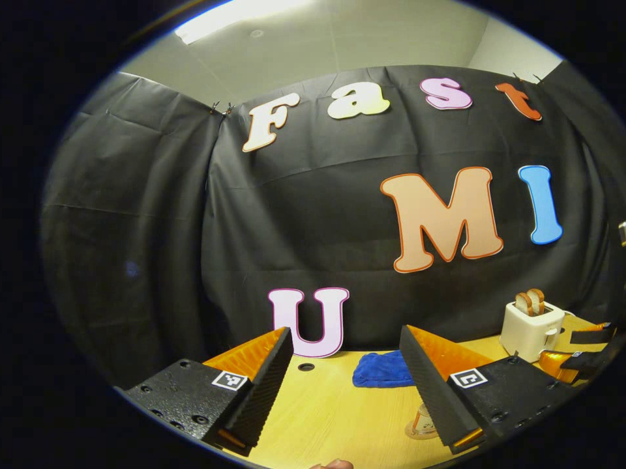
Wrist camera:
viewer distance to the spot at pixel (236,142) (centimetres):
91
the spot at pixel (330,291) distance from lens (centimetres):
62
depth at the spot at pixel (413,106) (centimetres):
57
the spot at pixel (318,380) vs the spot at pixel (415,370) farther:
spot at pixel (318,380)
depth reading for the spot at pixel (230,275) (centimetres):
76
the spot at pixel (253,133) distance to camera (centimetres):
88
